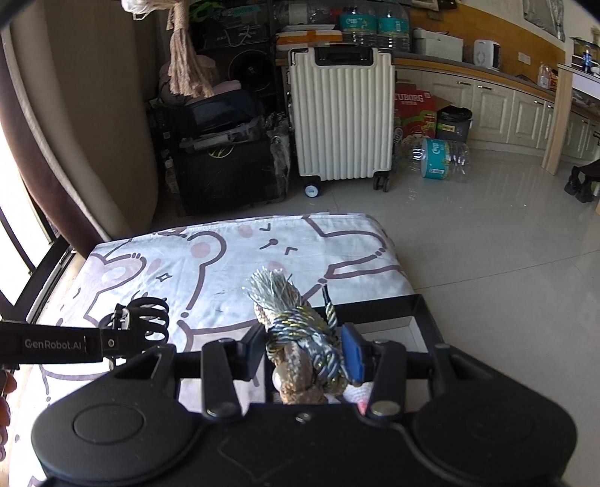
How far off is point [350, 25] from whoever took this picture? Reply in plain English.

Roughly 96.2 cm from the viewpoint.

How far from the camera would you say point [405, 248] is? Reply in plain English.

75.9 cm or so.

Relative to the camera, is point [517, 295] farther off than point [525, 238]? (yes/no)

no

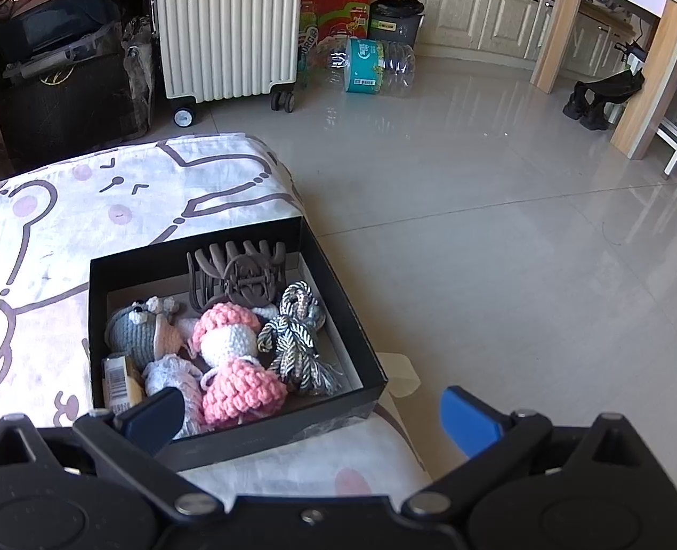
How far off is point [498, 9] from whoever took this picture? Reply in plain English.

Roughly 143.7 cm from the viewpoint.

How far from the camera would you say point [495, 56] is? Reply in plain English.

162.4 cm or so.

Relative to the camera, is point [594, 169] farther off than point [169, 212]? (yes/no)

yes

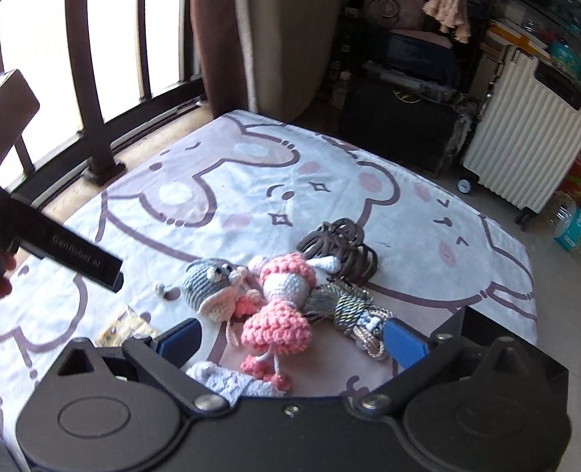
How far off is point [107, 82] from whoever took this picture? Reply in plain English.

Roughly 42.9 cm from the viewpoint.

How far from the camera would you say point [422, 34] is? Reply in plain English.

64.9 cm or so.

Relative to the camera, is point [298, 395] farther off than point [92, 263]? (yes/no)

yes

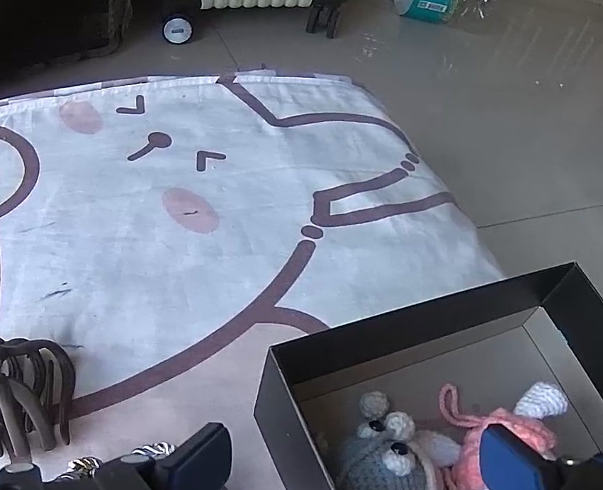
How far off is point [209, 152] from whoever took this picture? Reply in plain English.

Roughly 39.2 cm from the viewpoint.

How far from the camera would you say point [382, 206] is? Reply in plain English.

38.1 cm or so.

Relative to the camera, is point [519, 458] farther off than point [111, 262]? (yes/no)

no

